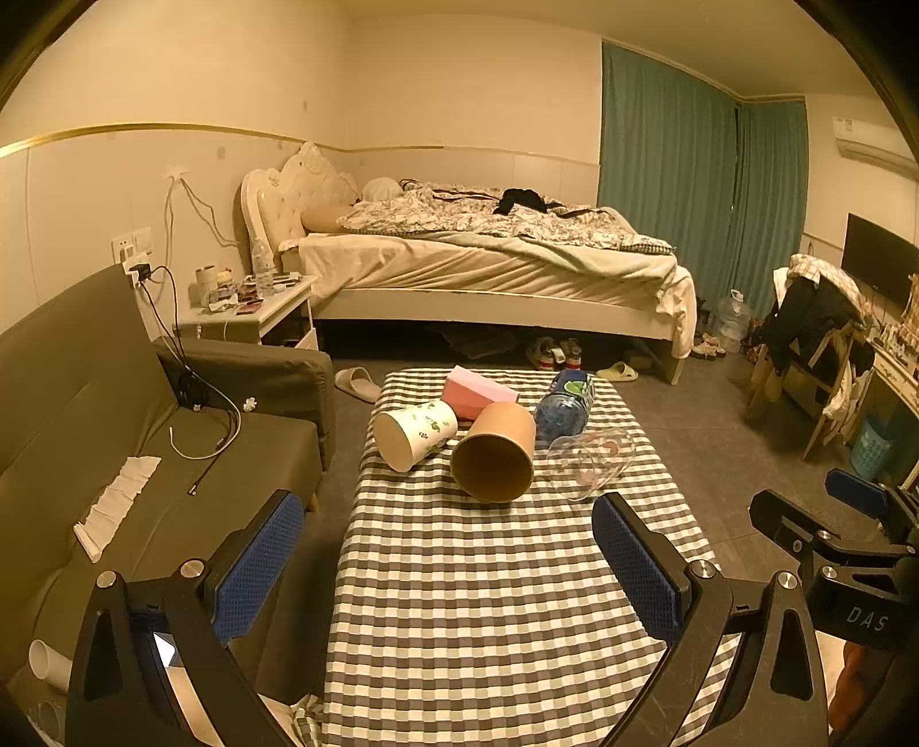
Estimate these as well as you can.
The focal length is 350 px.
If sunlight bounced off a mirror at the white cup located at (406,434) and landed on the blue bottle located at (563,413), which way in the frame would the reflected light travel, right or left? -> right
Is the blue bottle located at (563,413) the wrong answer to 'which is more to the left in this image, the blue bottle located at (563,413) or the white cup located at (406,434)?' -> yes
